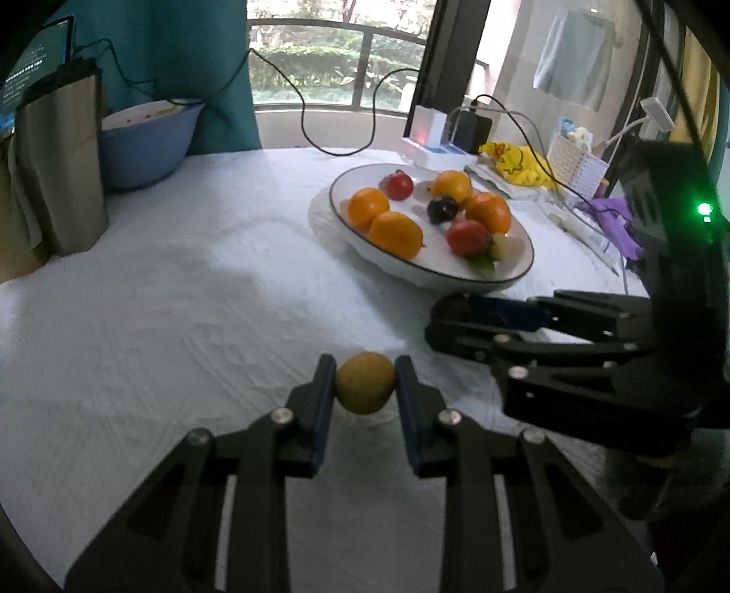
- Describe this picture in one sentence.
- A black gripper holds a small round yellowish fruit above a white-covered table, with a second gripper on the right and a bowl of fruit behind.
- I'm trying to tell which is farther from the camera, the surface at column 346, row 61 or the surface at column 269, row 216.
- The surface at column 346, row 61.
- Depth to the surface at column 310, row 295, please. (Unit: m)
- About 0.171 meters.
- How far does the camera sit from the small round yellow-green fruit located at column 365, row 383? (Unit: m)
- About 0.103 meters.
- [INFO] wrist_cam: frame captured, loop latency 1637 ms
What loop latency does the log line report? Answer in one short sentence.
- The loop latency is 1637 ms.
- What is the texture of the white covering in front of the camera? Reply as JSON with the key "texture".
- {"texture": "wrinkled"}
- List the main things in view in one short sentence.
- There are two black grippers, assorted fruit in a white bowl, a blue bowl, a metallic container, black cables, a white basket, a teal curtain and a window.
